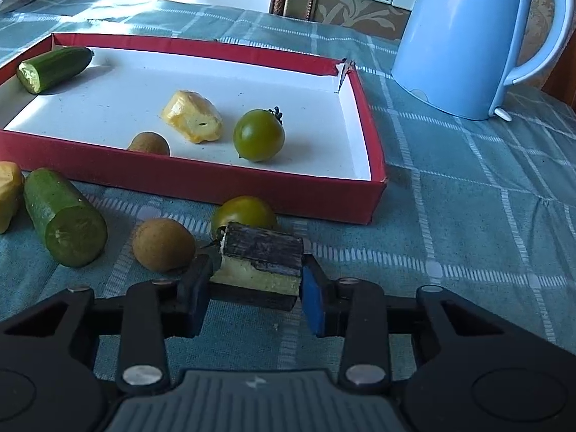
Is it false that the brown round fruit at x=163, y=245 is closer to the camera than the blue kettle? no
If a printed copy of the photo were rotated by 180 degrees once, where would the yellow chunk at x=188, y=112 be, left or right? right
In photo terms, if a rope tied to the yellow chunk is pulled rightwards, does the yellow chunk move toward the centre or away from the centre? toward the centre
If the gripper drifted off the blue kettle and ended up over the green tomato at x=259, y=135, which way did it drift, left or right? left
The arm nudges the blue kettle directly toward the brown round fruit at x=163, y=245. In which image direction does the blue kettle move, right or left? left
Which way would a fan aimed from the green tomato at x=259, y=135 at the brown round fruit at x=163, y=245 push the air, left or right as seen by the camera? left
